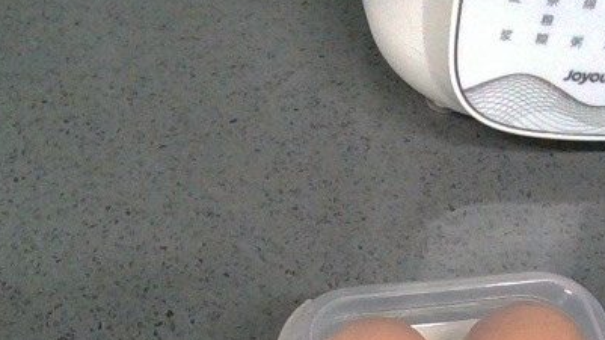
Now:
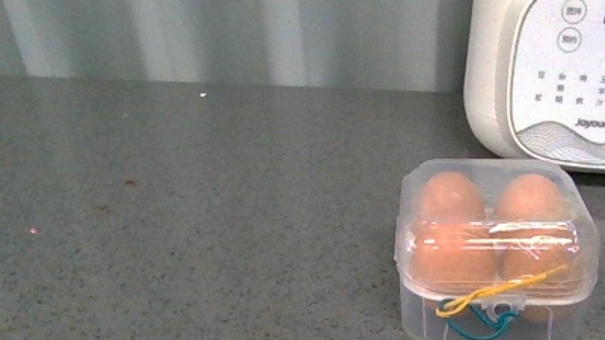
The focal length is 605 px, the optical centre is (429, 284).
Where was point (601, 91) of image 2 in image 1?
out of view
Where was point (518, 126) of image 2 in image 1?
[466, 80]
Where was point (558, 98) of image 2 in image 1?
[542, 38]
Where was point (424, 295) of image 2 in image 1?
out of view
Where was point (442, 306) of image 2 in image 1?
out of view
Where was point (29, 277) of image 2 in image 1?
out of view
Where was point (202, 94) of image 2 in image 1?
out of view
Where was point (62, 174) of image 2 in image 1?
out of view
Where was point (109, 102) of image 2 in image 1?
out of view
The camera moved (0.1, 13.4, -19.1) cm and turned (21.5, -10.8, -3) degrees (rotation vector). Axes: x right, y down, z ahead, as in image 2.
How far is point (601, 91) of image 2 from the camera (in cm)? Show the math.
Same point in image 1: out of view, so can't triangulate
Depth by eye ≈ 43.9 cm
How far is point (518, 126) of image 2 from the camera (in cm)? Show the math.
Same point in image 1: (466, 80)
Lens distortion: small
Without the rotation = (466, 80) rotated by (-21.5, 10.8, 3) degrees = (584, 318)
Disparity in y = 318 − 126 = 192 px
Pixels from centre = 318 − 284 = 34 px
Depth = (focal length × move down − pixels from centre × move ahead) / disparity = (605 × 13.4 − 34 × (-19.1)) / 192 = (8107 − (-649.4)) / 192 = 8756.4 / 192 = 45.6 cm
